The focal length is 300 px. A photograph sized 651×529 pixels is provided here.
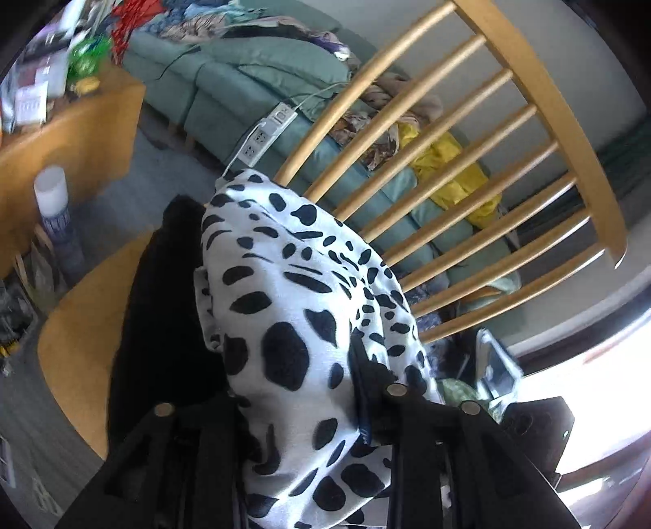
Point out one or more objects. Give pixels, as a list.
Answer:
- white-capped can (53, 195)
- green sofa (244, 73)
- cluttered wooden table (81, 134)
- black garment (163, 309)
- power strip (269, 130)
- yellow cloth (472, 179)

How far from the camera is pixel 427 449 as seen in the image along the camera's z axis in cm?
5.5
